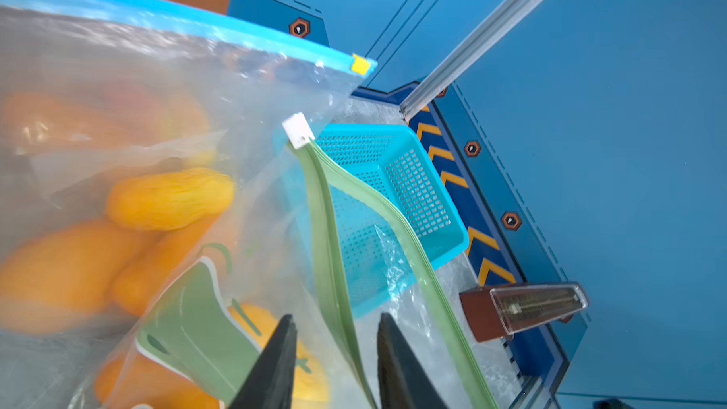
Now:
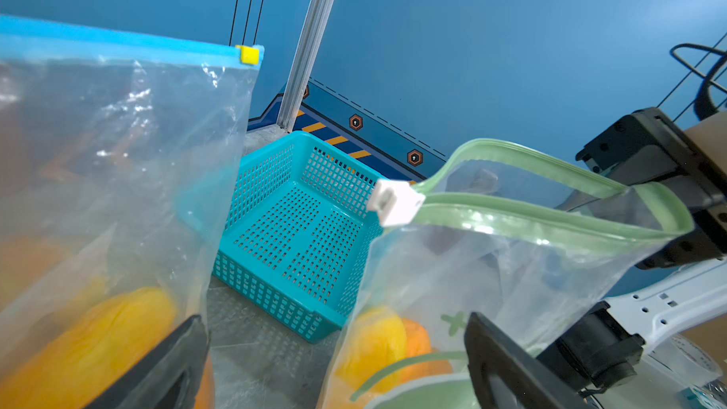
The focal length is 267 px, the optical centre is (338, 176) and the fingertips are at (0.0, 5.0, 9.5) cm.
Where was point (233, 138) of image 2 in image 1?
[324, 115]
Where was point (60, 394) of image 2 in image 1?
[157, 205]
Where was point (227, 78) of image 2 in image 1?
[333, 77]
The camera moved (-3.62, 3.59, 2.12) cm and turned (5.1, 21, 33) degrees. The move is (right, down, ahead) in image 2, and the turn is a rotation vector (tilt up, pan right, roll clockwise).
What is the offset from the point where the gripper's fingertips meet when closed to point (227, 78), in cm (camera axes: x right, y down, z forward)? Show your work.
Same point in image 1: (333, 77)
Lens distortion: small
Corrected for the turn = (333, 77) rotated by (-5.1, -21, -33) degrees = (183, 142)
Disparity in y = 142 - 78 = 64 px
Pixels from centre = 142 - 176 = -34 px
Depth = (focal length · move down - pixels from centre · move ahead) / disparity = (267 · 3.59 - (-34) · 2.12) / 64 = (958.53 - (-72.08)) / 64 = 1030.61 / 64 = 16.1 cm
Right of the camera ≈ -6.6 cm
Down from the camera ≈ -5.5 cm
From the fingertips = (right, down, depth) - fingertips = (-6.6, -5.5, 16.1) - (0.0, 5.0, 9.5) = (-6.6, -10.5, 6.6) cm
Between the fingers? no
